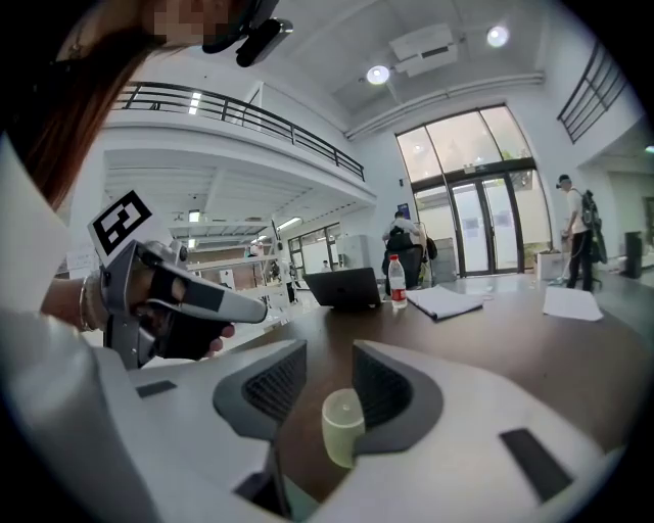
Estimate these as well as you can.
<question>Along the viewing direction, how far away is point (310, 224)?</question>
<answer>5.55 metres</answer>
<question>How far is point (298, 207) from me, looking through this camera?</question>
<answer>3.85 metres</answer>
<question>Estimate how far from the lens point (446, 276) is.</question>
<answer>3.23 metres</answer>
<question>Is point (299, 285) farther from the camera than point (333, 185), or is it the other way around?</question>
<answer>Point (299, 285)</answer>
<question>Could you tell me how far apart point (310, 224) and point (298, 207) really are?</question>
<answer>1.71 metres</answer>
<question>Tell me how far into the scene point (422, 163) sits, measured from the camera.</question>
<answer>3.30 metres</answer>
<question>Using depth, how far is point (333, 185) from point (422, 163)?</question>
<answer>2.76 metres</answer>
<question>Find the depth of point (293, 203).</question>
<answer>3.69 metres</answer>
